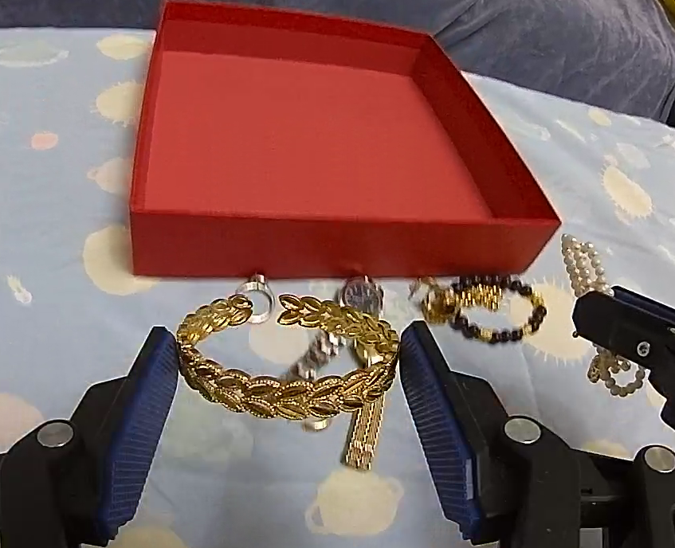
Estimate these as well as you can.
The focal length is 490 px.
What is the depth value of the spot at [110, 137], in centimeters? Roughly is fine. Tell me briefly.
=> That's 29 centimeters.
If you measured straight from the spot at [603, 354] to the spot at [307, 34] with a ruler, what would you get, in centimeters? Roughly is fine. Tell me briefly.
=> It's about 34 centimeters.
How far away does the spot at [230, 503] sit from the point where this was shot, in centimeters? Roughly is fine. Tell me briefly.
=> 18 centimeters or so.
